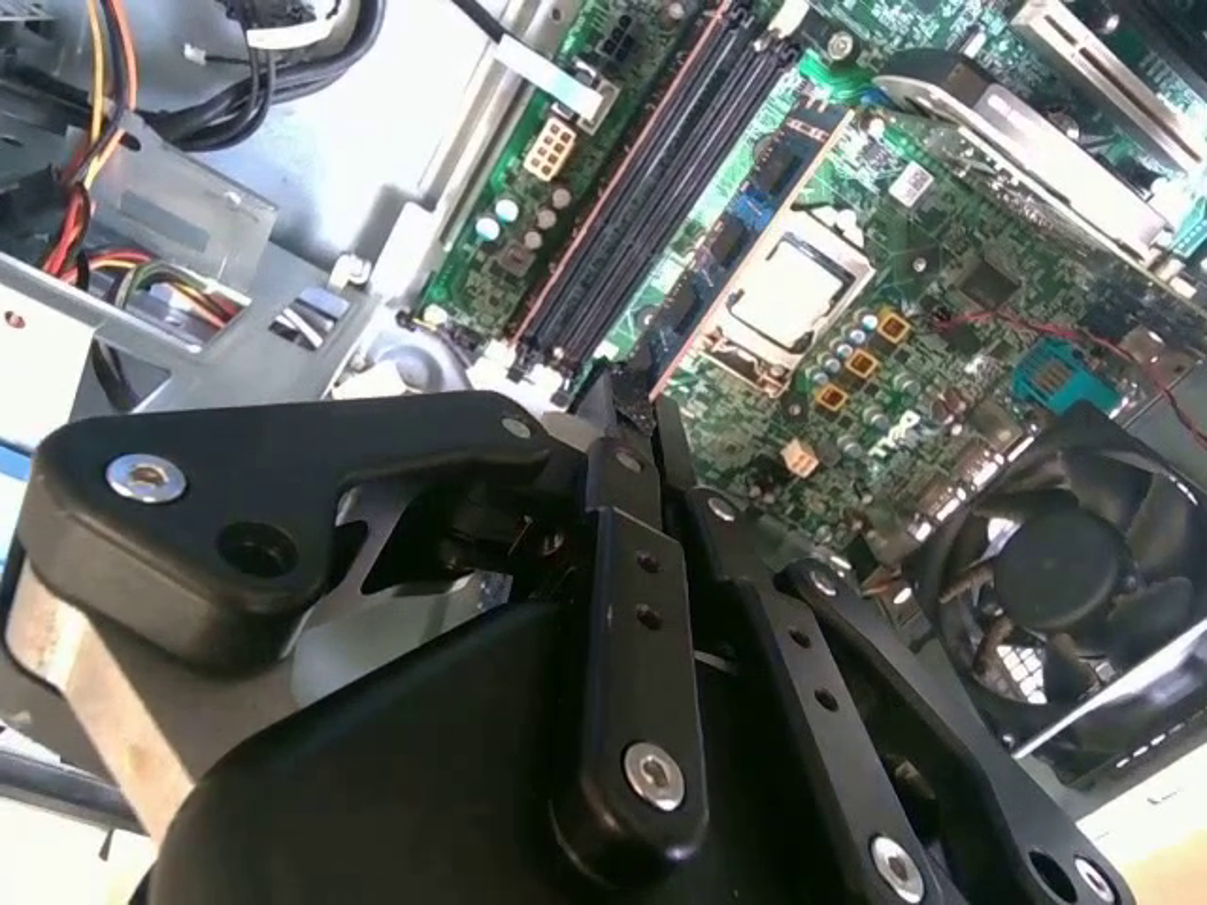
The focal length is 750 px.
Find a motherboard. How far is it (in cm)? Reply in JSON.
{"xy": [877, 230], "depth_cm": 28.1}
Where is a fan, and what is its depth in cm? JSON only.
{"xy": [1070, 570], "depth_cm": 23.8}
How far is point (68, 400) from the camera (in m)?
0.149
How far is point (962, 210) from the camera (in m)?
0.278
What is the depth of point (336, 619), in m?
0.089
